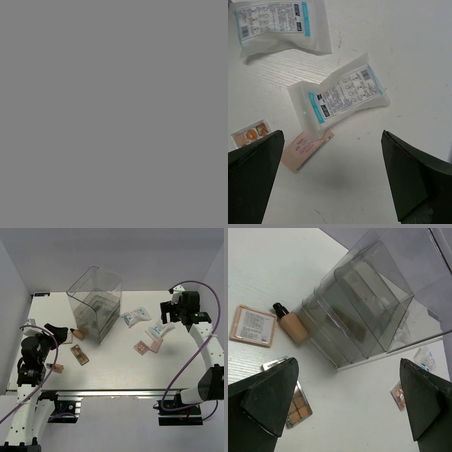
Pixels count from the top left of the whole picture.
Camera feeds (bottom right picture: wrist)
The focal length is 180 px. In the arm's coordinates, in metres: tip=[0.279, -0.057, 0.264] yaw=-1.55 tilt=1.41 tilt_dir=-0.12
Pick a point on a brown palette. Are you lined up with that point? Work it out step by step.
Brown palette: at (297, 405)
Spot straight below the gripper: (258, 400)
Gap right in the picture ≈ 0.073 m
Gap up in the picture ≈ -0.003 m
Picture right, in the arm's axes = (cos(yaw), sin(yaw)) = (cos(-1.55), sin(-1.55)) = (0.021, -1.000)
Picture up, in the arm's axes = (-sin(yaw), cos(yaw)) = (1.000, 0.021)
Move = gap right * picture right + gap up * picture up = 0.073 * (0.021, -1.000) + (-0.003) * (1.000, 0.021) = (-0.001, -0.073) m
Target = tip + move = (0.279, -0.057) + (-0.001, -0.073) = (0.278, -0.130) m
Distance to move = sqrt((-0.001)^2 + (-0.073)^2) = 0.073 m
Lined up (within 0.02 m)? 0.073 >= 0.02, so no
